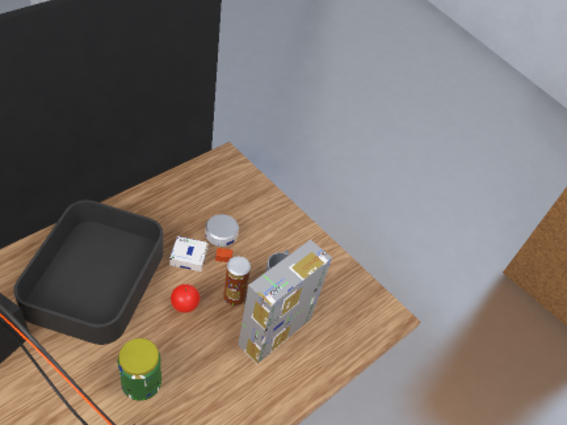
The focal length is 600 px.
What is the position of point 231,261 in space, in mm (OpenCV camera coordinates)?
(-116, 110, 1326)

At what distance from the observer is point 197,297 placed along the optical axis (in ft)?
4.44

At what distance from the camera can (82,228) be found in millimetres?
1488

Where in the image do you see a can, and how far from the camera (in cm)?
(222, 230), 150.8 cm

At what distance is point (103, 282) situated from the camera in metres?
1.39

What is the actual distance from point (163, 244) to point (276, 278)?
15.61 inches

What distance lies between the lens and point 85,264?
4.662ft

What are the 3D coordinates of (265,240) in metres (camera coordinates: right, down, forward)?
(-0.046, 0.074, 1.551)

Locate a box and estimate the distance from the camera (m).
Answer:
[282,301], 1.168 m

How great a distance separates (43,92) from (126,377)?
658 millimetres

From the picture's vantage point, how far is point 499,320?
2647 mm

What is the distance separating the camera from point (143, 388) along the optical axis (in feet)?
3.87

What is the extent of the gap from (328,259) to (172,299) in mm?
379

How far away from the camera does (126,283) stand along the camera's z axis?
140.1 centimetres

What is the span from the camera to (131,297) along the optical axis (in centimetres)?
130.2

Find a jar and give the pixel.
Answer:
(139, 369)

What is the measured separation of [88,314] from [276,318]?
1.462 feet
